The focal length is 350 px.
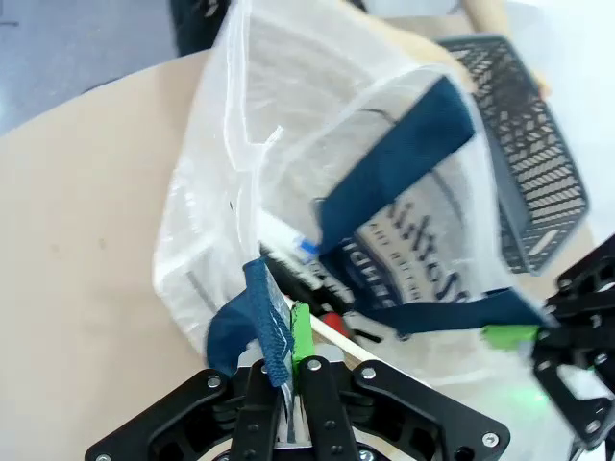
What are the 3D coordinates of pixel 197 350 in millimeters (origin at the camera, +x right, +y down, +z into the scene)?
(-112, 117, 331)

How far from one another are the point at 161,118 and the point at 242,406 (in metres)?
0.362

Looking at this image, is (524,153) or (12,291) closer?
(12,291)

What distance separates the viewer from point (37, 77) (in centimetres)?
108.9

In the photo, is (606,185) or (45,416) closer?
(45,416)

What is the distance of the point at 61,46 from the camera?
3.738ft

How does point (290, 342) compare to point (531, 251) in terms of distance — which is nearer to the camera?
point (290, 342)

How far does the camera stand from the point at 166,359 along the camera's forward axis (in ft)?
1.062

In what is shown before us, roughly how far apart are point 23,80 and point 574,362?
1853 millimetres

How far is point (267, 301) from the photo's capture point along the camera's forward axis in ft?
0.367

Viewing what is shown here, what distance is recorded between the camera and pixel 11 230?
29.1 centimetres

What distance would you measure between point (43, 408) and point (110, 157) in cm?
29.3

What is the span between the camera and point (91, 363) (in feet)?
0.975

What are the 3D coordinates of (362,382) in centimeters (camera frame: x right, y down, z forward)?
(1.7, 4.4, 9.8)

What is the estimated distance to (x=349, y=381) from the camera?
103 mm

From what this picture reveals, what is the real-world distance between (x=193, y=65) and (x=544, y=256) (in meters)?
0.505

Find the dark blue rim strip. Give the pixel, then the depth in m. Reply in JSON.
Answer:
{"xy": [273, 331], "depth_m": 0.108}

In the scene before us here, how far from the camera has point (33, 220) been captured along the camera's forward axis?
30.3 centimetres
